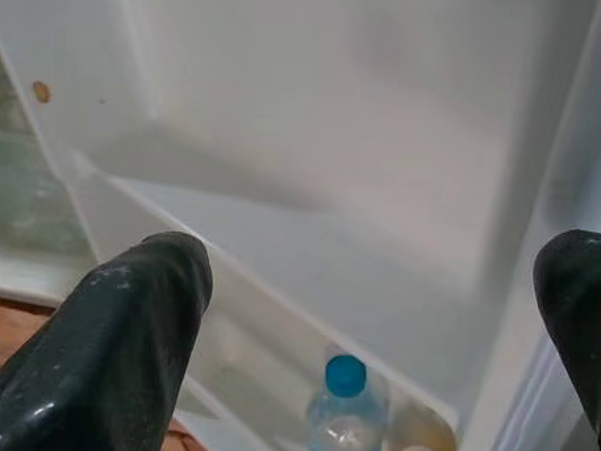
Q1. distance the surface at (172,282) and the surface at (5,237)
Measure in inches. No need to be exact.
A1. roughly 40 inches

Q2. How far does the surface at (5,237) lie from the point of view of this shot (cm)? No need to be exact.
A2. roughly 97 centimeters

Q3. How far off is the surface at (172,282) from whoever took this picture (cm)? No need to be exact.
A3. roughly 9 centimeters

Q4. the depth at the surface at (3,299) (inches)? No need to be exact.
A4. roughly 38 inches

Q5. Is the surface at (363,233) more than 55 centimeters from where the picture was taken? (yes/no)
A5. no

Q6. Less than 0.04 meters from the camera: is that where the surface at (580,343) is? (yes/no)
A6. no

